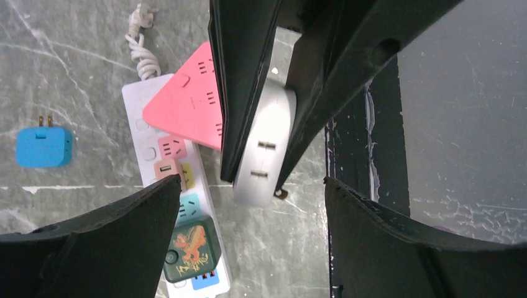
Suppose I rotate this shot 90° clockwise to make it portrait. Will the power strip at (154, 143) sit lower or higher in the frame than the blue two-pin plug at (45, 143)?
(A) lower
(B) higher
(A) lower
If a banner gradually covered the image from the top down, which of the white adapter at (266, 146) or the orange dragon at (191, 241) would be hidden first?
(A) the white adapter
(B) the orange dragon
(A) the white adapter
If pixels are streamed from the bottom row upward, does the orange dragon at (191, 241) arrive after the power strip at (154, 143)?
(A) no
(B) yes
(A) no
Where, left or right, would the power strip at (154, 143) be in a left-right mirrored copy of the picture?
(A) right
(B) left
(A) right
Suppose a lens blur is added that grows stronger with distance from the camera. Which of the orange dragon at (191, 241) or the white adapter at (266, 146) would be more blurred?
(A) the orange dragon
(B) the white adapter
(A) the orange dragon
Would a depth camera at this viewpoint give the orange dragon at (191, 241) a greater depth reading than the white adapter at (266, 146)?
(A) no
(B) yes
(B) yes
